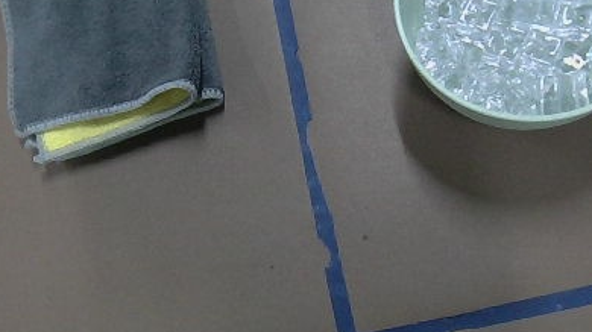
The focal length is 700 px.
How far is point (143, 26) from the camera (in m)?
0.414
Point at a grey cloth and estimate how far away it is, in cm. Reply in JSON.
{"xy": [107, 23], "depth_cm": 41.7}
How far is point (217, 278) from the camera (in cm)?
39.5
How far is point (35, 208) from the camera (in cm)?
41.9
